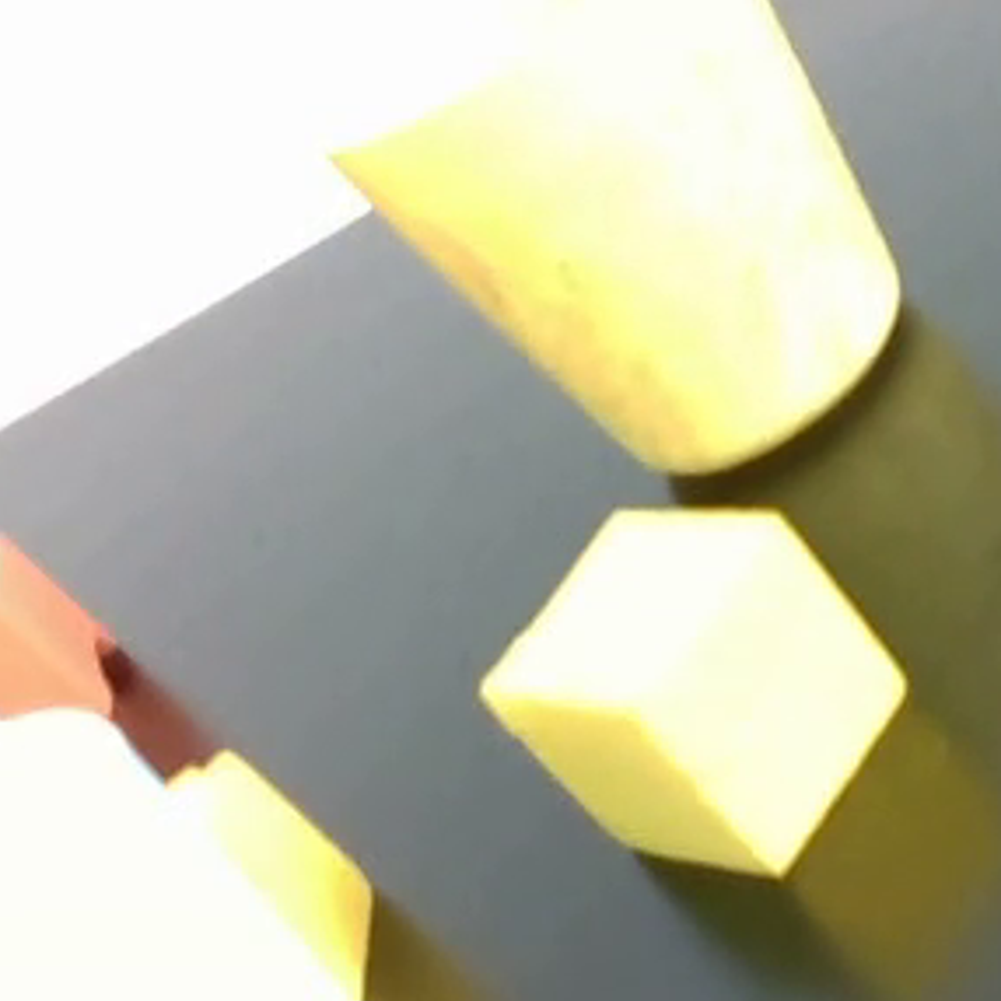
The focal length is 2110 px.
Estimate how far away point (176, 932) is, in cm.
19.4
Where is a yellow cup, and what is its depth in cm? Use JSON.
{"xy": [635, 190], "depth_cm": 28.9}
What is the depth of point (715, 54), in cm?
28.7
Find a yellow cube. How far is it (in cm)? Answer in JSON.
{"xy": [705, 691], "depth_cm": 23.6}
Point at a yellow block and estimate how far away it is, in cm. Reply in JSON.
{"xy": [267, 838], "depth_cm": 28.9}
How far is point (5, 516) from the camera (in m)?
0.518
